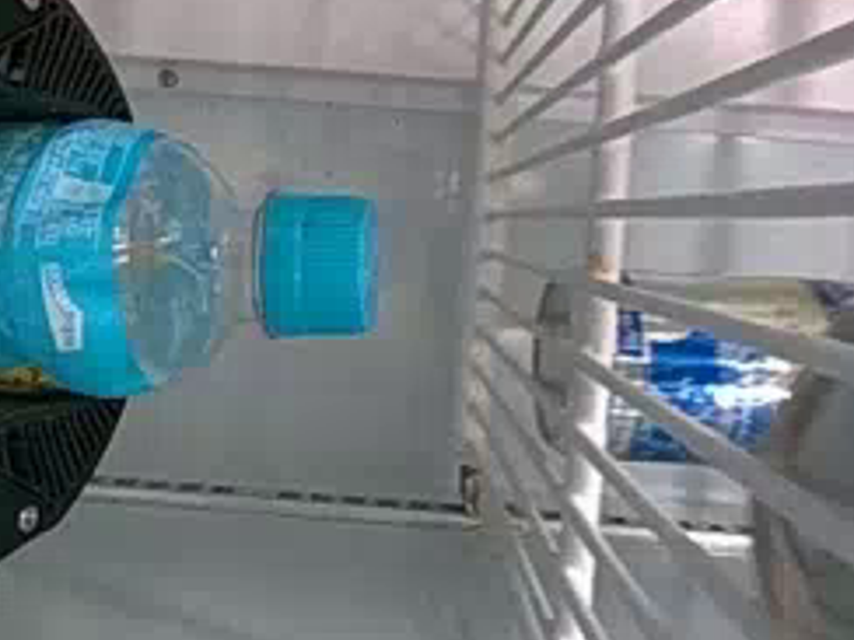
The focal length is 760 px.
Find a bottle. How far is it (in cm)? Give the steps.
Position in the image: (33, 257)
Edge pixels: (59, 127), (59, 386)
Size in pixels = 386 - 127 = 259 px
Actual size ≈ 5.5 cm
Depth = focal length × actual size / size in pixels = 760 × 5.5 / 259 = 16.1 cm
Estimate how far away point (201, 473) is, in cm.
35.1
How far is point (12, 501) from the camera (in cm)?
13.7
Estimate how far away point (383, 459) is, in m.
0.35
